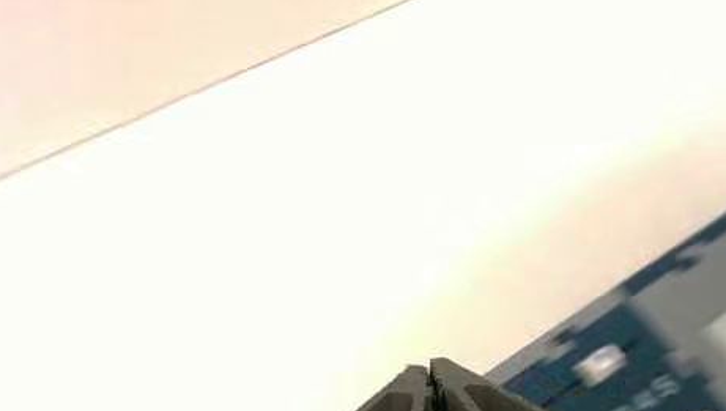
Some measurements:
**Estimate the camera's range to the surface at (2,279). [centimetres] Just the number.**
49.6

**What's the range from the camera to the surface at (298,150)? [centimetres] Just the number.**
55.5

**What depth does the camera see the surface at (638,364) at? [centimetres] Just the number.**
36.0

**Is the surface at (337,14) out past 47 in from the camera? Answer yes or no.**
no

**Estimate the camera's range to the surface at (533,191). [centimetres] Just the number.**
52.7

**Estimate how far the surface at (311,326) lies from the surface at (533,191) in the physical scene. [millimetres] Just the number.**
201

